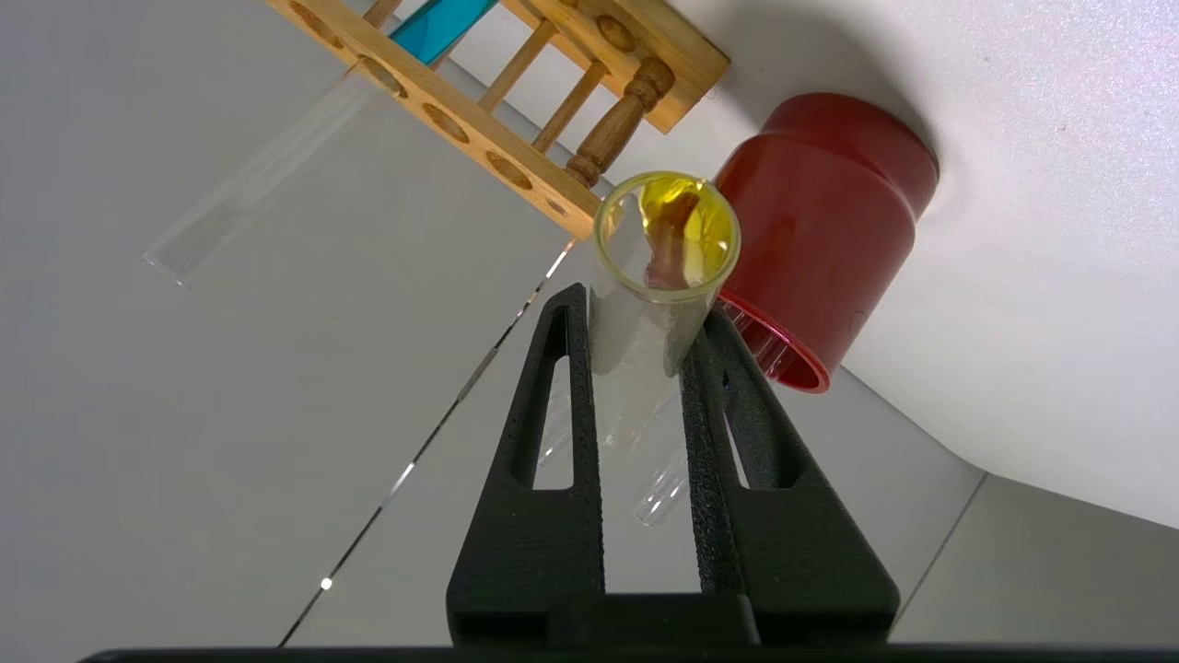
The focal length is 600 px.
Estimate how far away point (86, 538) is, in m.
0.396
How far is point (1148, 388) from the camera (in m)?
0.253
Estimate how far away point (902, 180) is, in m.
0.203
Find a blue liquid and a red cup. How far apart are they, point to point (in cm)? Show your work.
Blue liquid: at (431, 44), depth ≈ 22.9 cm
Red cup: at (829, 180), depth ≈ 20.1 cm
Gap in the image plane ≈ 15.4 cm
Depth gap = 22.9 - 20.1 = 2.8 cm
Total distance = √(gap in the image plane² + depth gap²) = √(15.4² + 2.8²) = 15.7 cm
